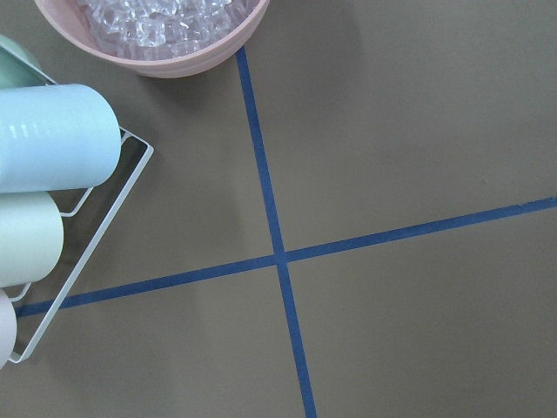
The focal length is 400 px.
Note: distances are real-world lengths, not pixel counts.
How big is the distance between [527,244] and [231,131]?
0.298 metres

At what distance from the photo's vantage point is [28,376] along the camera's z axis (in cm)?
36.6

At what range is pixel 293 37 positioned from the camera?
388mm

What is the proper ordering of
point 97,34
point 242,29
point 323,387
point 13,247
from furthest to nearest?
point 323,387
point 97,34
point 242,29
point 13,247

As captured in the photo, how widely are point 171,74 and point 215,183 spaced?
0.102 m

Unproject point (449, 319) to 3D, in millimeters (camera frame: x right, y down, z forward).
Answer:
(158, 100, 374)

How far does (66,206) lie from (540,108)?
0.457 m

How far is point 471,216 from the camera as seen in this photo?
381 millimetres

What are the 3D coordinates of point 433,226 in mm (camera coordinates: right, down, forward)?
(145, 14, 379)

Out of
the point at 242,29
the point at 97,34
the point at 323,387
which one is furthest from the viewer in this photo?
the point at 323,387

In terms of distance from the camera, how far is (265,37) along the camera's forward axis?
38.7 cm

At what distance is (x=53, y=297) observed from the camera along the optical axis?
1.210ft

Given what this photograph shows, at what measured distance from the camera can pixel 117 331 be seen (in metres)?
0.369

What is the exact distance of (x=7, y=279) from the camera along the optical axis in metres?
0.268

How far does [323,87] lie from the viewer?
0.385 metres

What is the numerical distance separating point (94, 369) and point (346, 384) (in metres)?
0.230

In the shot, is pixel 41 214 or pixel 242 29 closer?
pixel 41 214

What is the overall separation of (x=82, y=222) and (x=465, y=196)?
14.08 inches

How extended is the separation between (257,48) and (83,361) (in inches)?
13.07

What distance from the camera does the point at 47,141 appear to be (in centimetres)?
24.8

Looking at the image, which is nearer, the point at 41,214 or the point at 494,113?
the point at 41,214

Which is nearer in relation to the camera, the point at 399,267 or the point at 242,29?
the point at 242,29

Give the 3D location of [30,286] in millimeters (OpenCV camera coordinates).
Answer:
(-227, 68, 368)
